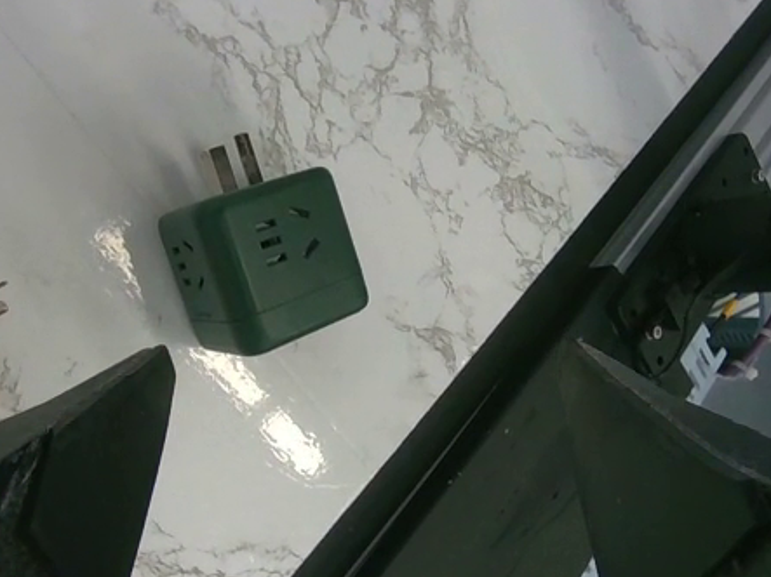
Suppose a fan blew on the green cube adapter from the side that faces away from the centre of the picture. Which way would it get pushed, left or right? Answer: Right.
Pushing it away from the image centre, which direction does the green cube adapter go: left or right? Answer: Left.
